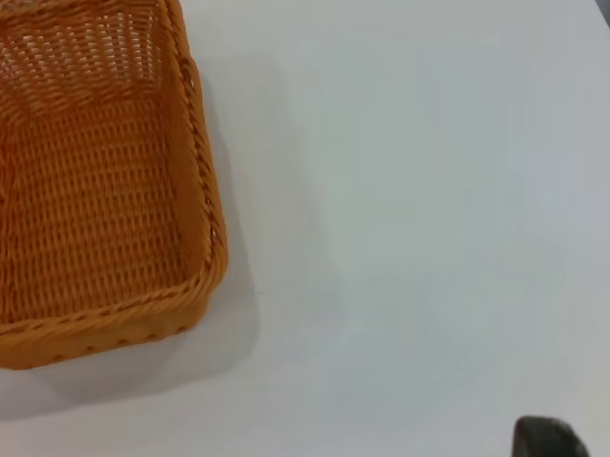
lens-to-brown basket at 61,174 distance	60.9 cm
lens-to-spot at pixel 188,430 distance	48.8 cm
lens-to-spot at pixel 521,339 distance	50.4 cm
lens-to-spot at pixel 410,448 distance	46.9 cm
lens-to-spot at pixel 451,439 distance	47.0 cm
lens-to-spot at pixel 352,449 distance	47.2 cm
